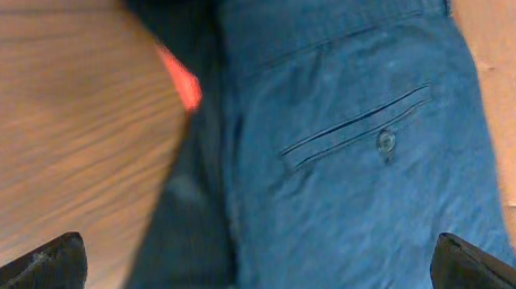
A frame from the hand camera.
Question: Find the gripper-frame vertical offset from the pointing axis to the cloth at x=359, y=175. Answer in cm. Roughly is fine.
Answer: 6 centimetres down

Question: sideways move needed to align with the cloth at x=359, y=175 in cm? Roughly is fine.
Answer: 7 centimetres to the right

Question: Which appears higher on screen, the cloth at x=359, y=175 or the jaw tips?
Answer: the cloth at x=359, y=175

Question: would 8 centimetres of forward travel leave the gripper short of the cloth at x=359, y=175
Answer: yes

